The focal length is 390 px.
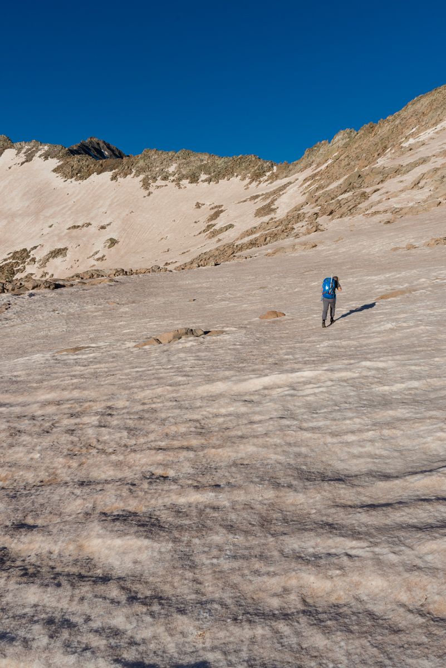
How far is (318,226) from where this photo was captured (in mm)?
33250

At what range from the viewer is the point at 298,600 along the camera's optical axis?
2441mm

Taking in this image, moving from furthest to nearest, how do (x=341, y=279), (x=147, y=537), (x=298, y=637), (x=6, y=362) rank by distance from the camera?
(x=341, y=279) > (x=6, y=362) > (x=147, y=537) > (x=298, y=637)

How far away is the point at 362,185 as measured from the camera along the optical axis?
39.3 metres

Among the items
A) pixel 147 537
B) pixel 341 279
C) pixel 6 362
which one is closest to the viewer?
pixel 147 537

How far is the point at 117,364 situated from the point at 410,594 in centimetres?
711

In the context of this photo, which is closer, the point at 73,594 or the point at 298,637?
the point at 298,637

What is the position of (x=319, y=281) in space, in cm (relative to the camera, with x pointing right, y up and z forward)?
(425, 229, 1698)

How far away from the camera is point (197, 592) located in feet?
8.68

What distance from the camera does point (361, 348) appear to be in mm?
7434

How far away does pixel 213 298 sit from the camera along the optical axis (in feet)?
57.1

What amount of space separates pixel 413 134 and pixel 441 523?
50594 mm

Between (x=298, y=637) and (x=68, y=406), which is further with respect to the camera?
(x=68, y=406)

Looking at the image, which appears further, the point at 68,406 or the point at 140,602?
the point at 68,406

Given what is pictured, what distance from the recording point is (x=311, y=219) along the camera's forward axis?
37.1 m

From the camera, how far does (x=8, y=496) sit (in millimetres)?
4141

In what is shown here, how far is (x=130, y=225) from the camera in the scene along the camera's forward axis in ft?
218

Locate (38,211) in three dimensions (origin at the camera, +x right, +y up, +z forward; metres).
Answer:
(-37.11, 24.61, 77.88)

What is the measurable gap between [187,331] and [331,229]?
25.0 meters

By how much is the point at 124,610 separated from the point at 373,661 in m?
1.55

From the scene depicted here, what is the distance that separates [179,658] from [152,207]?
241 feet

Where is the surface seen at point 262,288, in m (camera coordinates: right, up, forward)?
(1.82, 2.11, 17.78)

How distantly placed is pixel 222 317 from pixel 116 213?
6408cm
